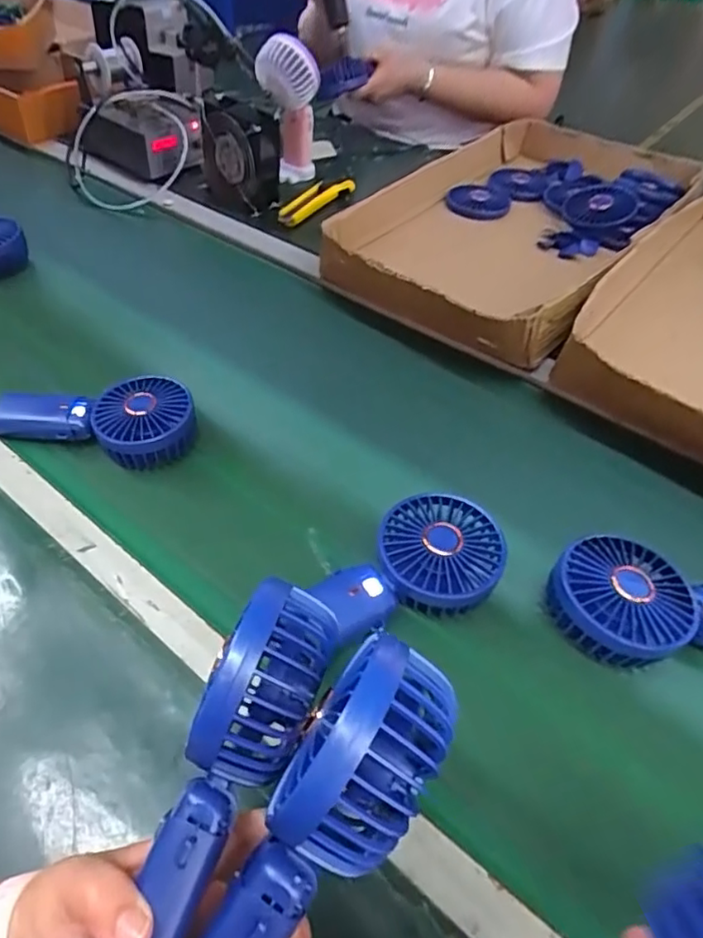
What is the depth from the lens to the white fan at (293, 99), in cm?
84.8
